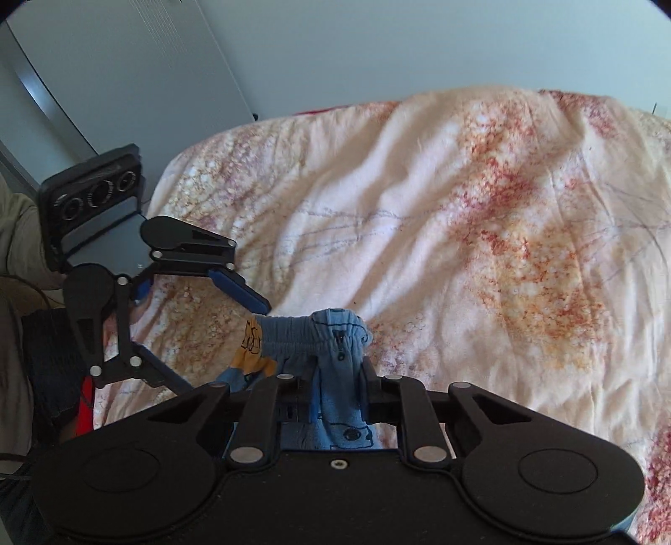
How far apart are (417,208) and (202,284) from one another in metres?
0.218

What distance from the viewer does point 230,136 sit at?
355 millimetres

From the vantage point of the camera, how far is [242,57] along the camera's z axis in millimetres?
1005

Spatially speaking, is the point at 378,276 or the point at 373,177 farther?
the point at 373,177

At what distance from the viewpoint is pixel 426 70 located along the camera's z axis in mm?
968

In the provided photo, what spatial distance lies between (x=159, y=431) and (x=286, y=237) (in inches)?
8.81

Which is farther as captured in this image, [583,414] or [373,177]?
[373,177]

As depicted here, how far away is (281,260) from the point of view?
0.261 meters

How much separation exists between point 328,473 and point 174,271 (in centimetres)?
21.6

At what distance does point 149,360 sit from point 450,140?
1.040 feet

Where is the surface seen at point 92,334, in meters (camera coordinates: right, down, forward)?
(-0.155, 0.029, 0.151)

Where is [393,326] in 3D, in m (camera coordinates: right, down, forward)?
(0.041, 0.028, 0.231)

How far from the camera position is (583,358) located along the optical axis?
0.172 meters

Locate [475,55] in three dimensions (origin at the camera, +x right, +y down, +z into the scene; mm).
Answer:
(513, -877, 850)

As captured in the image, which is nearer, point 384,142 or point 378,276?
point 378,276

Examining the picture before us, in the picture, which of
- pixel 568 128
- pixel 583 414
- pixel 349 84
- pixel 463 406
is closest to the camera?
pixel 463 406

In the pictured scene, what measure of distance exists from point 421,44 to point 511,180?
1029 mm

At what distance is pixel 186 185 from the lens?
1.114 feet

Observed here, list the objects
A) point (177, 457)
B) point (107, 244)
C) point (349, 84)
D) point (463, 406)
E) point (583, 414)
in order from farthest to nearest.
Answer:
point (349, 84) → point (107, 244) → point (583, 414) → point (463, 406) → point (177, 457)

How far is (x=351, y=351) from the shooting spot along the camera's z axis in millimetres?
125

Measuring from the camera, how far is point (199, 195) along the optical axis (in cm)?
33.9

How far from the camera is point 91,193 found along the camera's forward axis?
0.153 meters

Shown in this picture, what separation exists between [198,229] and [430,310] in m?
0.204
